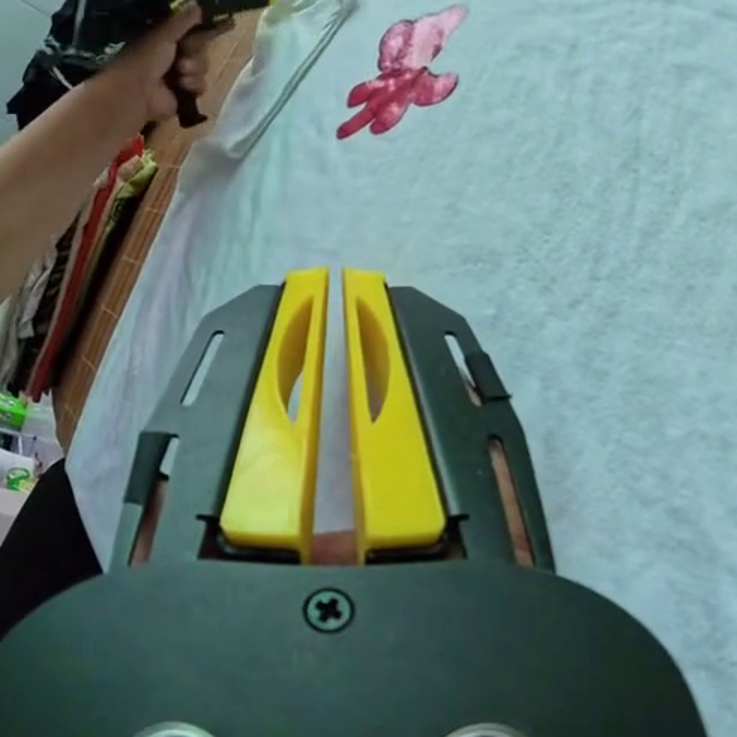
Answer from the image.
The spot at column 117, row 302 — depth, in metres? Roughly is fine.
0.50 m
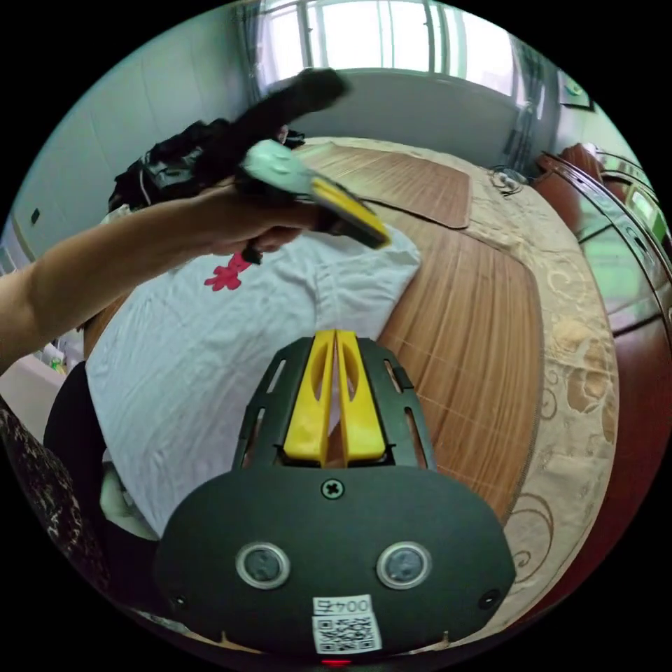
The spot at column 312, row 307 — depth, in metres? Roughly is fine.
0.31 m
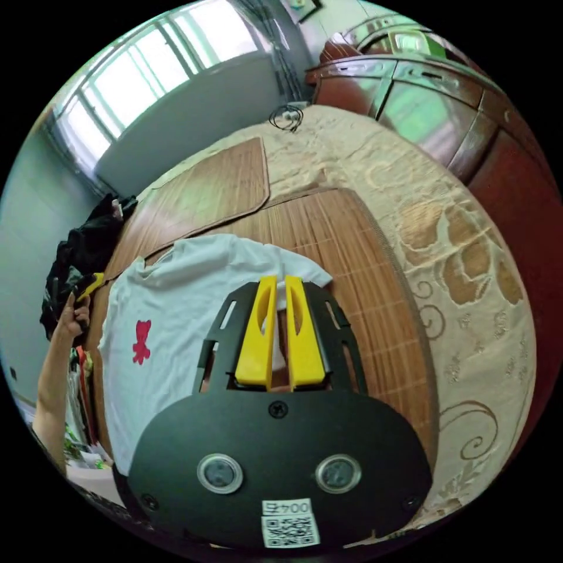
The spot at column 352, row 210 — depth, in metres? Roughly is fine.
0.32 m
